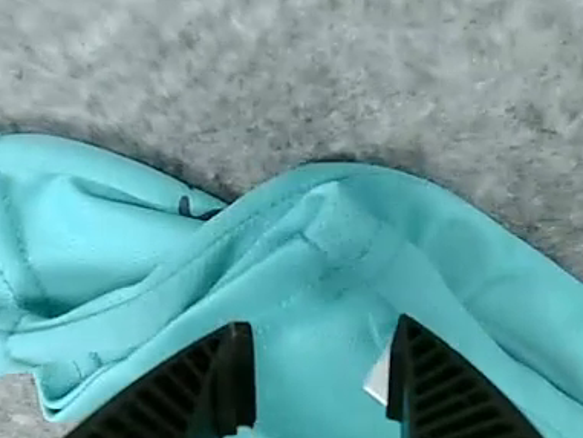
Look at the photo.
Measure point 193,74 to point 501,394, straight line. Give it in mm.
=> Roughly 88 mm in a straight line.
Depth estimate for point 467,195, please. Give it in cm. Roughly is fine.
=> The camera is 16 cm from point 467,195.
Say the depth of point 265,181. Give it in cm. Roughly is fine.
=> 16 cm.
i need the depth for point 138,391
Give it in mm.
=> Around 107 mm.
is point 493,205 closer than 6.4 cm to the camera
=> no
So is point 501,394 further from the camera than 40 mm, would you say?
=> yes
